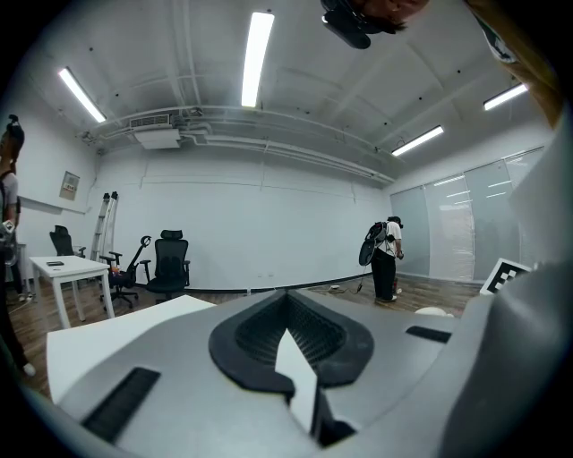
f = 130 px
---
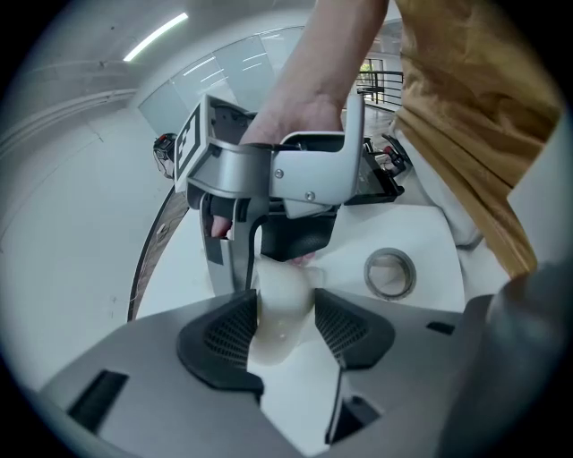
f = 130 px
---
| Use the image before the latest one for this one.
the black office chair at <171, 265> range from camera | 1.6 meters |
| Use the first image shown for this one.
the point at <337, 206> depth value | 3.1 meters |
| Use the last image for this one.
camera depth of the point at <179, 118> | 2.2 meters |
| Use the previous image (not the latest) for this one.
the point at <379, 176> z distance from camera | 3.1 meters |
